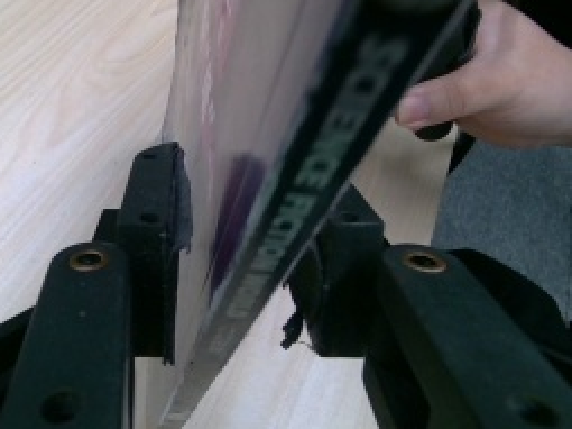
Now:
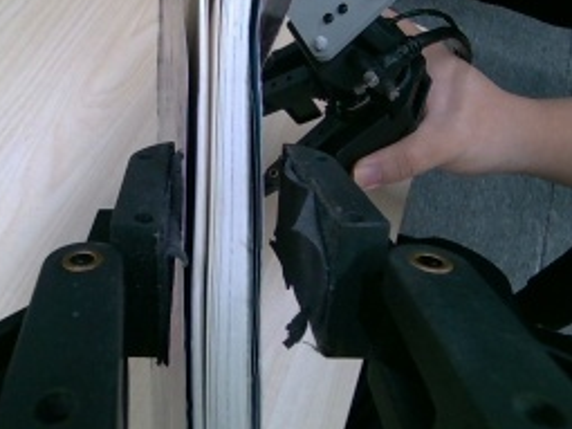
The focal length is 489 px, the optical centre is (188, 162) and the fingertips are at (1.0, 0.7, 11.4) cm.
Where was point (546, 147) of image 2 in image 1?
out of view
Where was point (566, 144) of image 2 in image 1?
out of view
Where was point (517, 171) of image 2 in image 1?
out of view
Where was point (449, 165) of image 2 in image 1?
[505, 107]
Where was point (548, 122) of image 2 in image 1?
out of view
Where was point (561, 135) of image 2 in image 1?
out of view
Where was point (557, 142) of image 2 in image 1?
out of view
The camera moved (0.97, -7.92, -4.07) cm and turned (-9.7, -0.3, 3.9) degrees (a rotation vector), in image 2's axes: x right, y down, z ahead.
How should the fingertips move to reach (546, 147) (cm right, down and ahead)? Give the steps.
Same point in image 1: out of view, so can't triangulate
Depth: about 28.1 cm
Right of the camera: about 20.8 cm
Down from the camera: about -0.9 cm
Offset = (right, down, depth) - fingertips = (20.8, -0.9, 28.1) - (1.0, 0.7, 11.4) = (19.8, -1.6, 16.7) cm
Between the fingers? no
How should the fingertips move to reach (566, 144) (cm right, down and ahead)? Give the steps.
Same point in image 1: out of view, so can't triangulate
Depth: about 28.0 cm
Right of the camera: about 21.9 cm
Down from the camera: about -1.0 cm
Offset = (right, down, depth) - fingertips = (21.9, -1.0, 28.0) - (1.0, 0.7, 11.4) = (20.9, -1.7, 16.6) cm
Between the fingers? no
